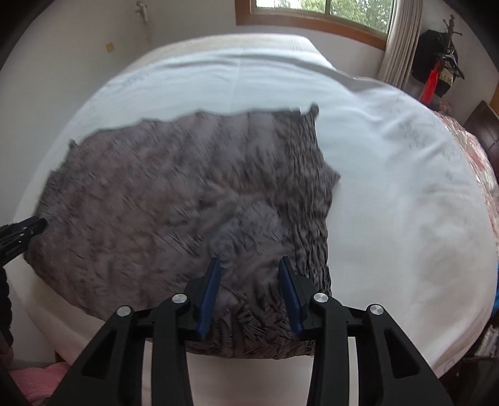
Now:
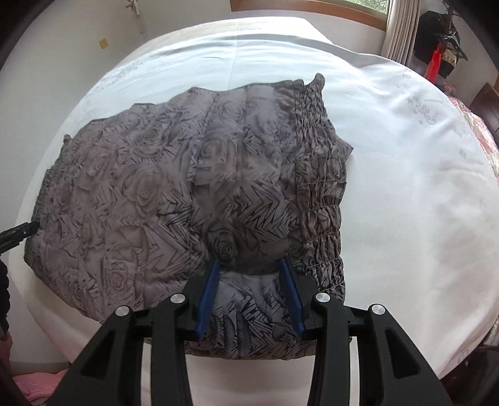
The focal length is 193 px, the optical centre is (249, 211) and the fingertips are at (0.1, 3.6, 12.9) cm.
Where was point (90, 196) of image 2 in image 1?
[103, 204]
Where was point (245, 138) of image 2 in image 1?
[247, 167]
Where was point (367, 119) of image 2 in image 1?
[357, 145]
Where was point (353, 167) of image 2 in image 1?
[340, 192]
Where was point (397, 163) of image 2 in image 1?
[383, 187]
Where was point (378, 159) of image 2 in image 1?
[364, 184]
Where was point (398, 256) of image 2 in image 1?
[379, 272]
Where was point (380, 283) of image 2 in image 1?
[363, 295]
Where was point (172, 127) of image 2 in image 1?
[183, 151]
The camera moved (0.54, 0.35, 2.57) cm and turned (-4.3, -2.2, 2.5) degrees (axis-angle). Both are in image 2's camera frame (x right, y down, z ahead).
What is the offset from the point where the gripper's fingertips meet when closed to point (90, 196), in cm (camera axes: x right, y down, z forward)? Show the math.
Match in image 1: (103, 204)
Lens distortion: too large to triangulate
Estimated depth ≈ 14.1 cm
Right of the camera ≈ -15.6 cm
Down from the camera ≈ -1.5 cm
Offset = (right, down, depth) - fingertips = (-15.6, -1.5, 14.1) - (0.1, 3.6, 12.9) = (-15.7, -5.1, 1.2) cm
Between the fingers? no
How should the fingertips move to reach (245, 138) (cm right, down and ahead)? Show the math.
Match in image 1: (247, 167)
Lens distortion: too large to triangulate
Estimated depth ≈ 14.2 cm
Right of the camera ≈ -0.3 cm
Down from the camera ≈ -5.7 cm
Offset = (right, down, depth) - fingertips = (-0.3, -5.7, 14.2) - (0.1, 3.6, 12.9) = (-0.4, -9.3, 1.3) cm
Between the fingers? no
